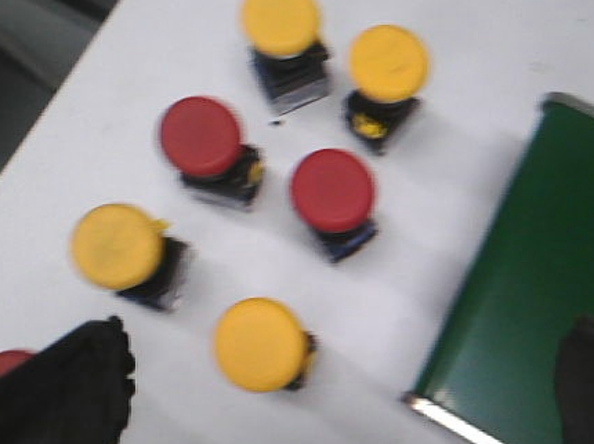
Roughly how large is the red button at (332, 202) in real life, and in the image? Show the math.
Physical span ≈ 3.7 cm
Edge pixels: (332, 149), (332, 232)
Apparent span = 232 - 149 = 83 px
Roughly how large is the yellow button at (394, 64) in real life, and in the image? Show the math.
Physical span ≈ 3.6 cm
Edge pixels: (350, 64), (428, 64)
Apparent span = 428 - 350 = 78 px
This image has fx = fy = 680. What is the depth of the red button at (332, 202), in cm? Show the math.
Distance from the camera = focal length * physical span / apparent span = 680 * 3.7 / 83 = 30.3 cm
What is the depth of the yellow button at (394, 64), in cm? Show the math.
Distance from the camera = focal length * physical span / apparent span = 680 * 3.6 / 78 = 31.4 cm
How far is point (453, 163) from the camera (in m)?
0.37
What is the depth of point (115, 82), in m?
0.38
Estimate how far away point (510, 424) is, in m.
0.27
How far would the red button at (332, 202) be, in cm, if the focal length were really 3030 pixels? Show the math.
Distance from the camera = focal length * physical span / apparent span = 3030 * 3.7 / 83 = 135.1 cm
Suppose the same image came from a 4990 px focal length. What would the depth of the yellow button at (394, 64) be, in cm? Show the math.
Distance from the camera = focal length * physical span / apparent span = 4990 * 3.6 / 78 = 230.3 cm
